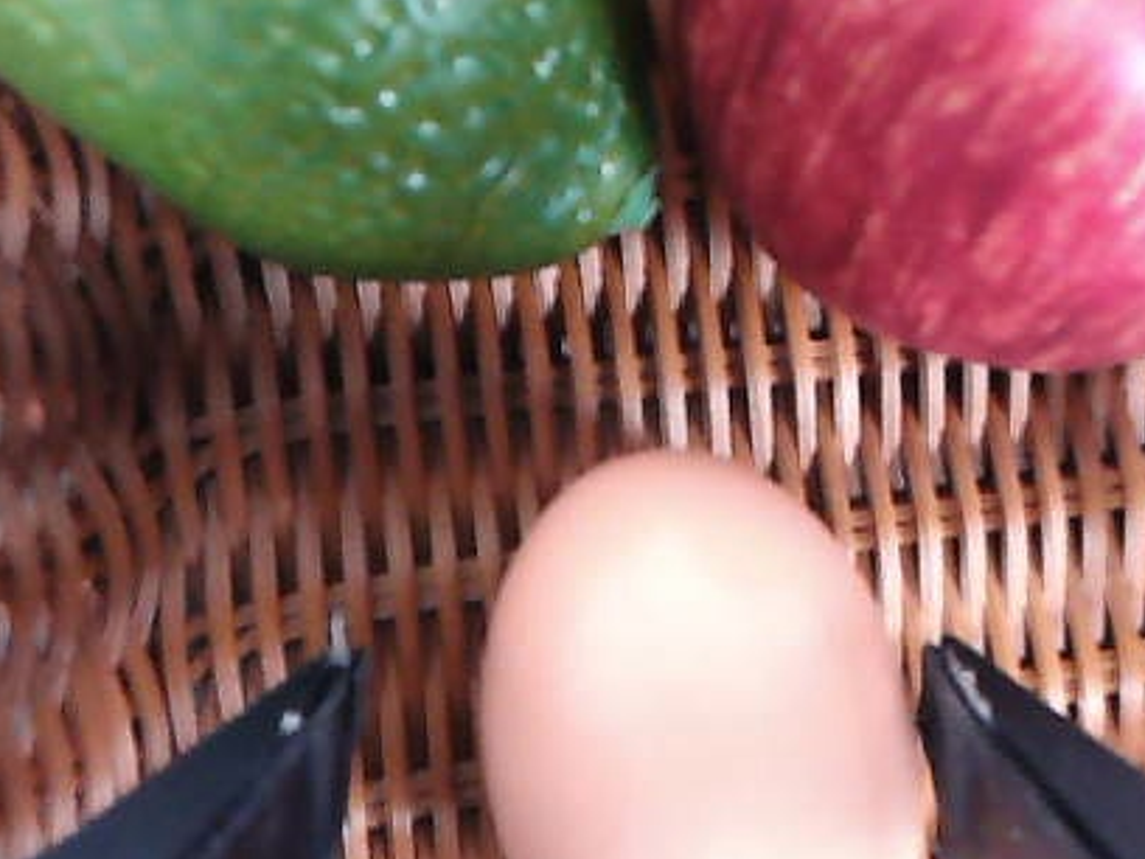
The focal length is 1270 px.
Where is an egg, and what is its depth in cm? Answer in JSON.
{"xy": [691, 691], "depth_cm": 11.5}
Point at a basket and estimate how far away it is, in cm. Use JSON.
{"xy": [74, 467], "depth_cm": 13.8}
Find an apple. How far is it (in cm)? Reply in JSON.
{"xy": [1090, 9], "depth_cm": 8.5}
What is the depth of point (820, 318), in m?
0.159
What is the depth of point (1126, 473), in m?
0.157
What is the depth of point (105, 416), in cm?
14.4
